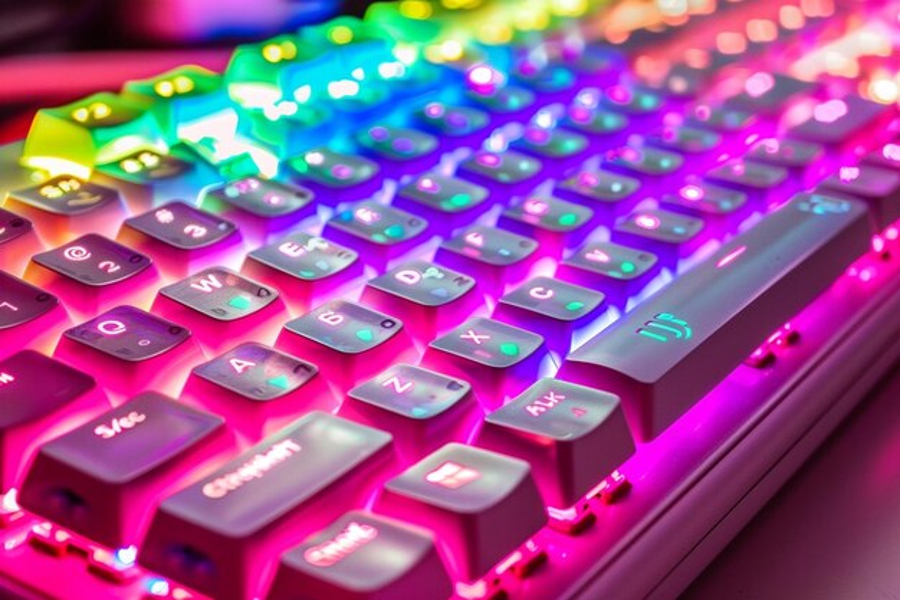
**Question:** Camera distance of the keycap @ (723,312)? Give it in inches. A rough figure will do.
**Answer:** 16

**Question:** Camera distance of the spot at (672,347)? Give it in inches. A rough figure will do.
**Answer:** 15

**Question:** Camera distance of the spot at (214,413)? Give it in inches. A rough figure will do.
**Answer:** 14

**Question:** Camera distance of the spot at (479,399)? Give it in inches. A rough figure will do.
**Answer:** 15

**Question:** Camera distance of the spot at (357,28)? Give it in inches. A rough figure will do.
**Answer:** 21

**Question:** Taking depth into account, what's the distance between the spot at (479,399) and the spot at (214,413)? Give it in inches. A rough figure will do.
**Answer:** 2

